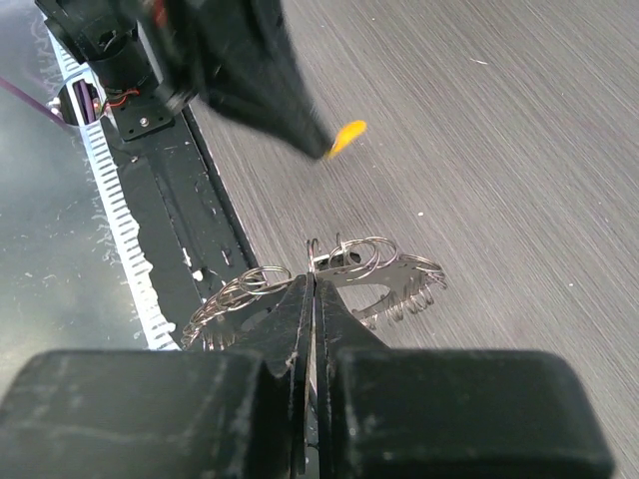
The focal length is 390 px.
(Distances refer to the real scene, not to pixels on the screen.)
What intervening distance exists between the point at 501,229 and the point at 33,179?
1.849ft

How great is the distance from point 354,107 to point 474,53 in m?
0.183

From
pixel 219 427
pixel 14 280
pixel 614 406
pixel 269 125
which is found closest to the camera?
pixel 219 427

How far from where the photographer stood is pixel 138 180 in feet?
1.552

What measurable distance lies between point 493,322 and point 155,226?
0.386 m

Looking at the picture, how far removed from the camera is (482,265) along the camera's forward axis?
418mm

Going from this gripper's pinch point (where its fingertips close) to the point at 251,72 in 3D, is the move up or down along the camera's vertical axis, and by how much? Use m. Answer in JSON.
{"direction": "up", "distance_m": 0.106}

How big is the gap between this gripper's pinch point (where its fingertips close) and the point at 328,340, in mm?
64

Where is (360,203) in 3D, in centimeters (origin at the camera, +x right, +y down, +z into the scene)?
(4.6, -4.1, 45.1)

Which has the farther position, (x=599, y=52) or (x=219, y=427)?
(x=599, y=52)

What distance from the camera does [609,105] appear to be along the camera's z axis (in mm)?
481

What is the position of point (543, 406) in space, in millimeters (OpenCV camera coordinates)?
(18, 14, 32)

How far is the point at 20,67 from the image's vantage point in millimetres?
544

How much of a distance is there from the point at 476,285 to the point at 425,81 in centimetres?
27.3

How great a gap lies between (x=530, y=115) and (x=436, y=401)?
541mm

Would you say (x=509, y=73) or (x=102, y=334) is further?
(x=509, y=73)

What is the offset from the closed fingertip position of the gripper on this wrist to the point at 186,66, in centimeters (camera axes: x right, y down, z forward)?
(-6.9, -10.9, 5.6)

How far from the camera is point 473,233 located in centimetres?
43.2

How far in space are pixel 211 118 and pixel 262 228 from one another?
0.170 m

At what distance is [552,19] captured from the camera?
53.3 cm

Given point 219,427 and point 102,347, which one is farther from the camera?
point 102,347

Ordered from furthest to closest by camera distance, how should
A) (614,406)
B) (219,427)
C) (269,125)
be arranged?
1. (614,406)
2. (269,125)
3. (219,427)

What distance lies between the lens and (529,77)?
0.501m

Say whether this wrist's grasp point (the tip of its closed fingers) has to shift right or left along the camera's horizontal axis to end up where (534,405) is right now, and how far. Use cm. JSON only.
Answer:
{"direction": "right", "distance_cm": 2.0}

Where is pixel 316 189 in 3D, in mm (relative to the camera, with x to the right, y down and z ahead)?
(-6, -59, 460)

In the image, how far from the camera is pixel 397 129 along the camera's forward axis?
1.583ft

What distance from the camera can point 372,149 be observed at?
47.4 cm
